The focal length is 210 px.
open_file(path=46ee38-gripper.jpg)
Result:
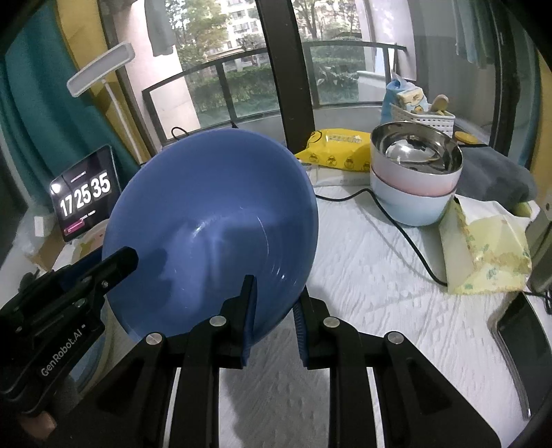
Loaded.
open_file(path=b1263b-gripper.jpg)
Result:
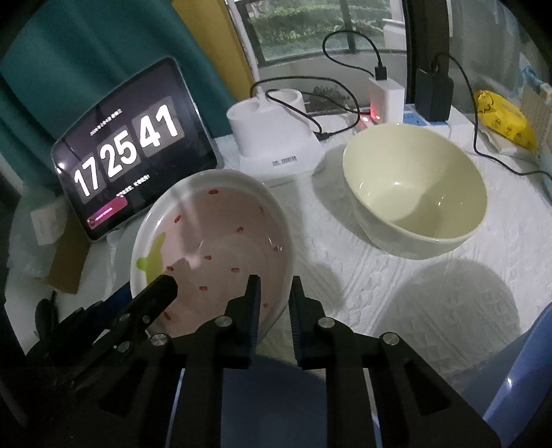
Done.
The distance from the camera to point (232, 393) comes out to 112 millimeters.
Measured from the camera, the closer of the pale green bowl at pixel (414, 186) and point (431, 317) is point (431, 317).
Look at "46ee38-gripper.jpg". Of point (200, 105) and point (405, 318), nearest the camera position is point (405, 318).
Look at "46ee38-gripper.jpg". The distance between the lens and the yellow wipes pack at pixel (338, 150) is 308 millimeters.
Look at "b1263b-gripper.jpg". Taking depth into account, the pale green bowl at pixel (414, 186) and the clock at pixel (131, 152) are 334 millimeters apart.
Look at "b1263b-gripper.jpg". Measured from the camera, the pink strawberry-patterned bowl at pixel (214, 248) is 171 millimeters away.
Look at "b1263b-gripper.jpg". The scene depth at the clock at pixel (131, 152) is 219 millimeters.
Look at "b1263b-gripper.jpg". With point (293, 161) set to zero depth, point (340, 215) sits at -44 millimeters.
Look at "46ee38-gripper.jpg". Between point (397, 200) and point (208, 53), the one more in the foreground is point (397, 200).
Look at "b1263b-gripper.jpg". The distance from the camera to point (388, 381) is 47 millimeters.
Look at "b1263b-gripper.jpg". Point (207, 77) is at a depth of 211 millimeters.
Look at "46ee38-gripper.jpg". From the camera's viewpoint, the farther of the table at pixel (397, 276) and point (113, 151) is point (113, 151).
